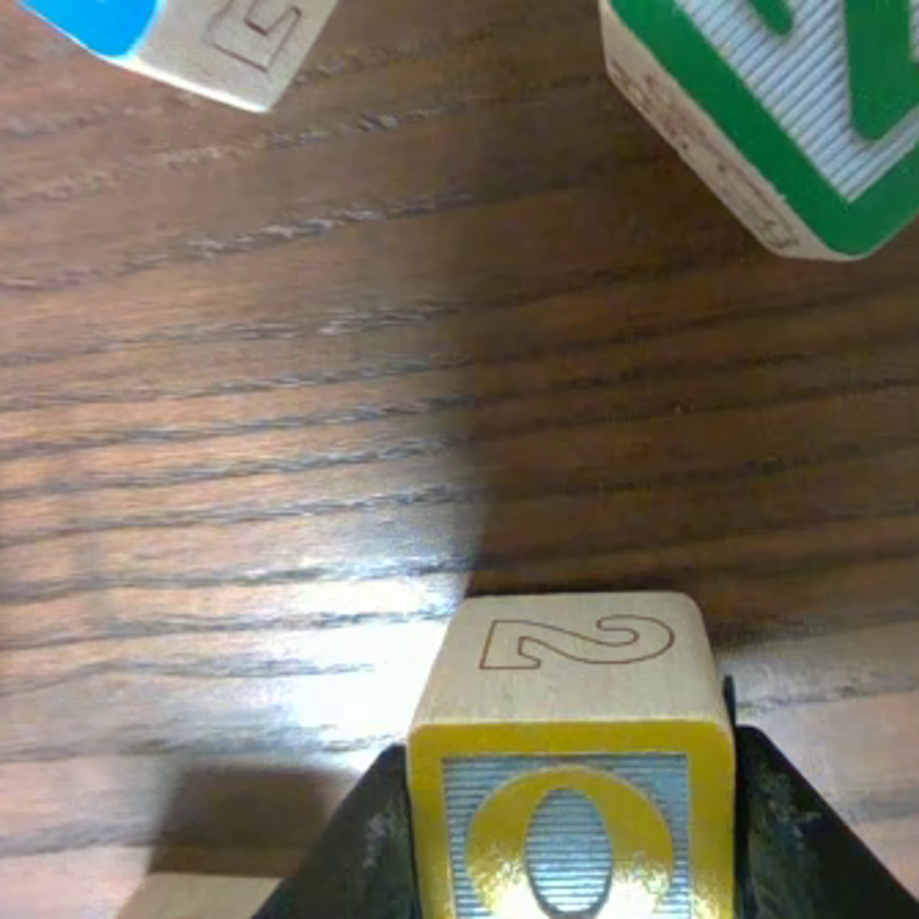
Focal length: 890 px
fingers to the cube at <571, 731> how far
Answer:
approximately 20 mm
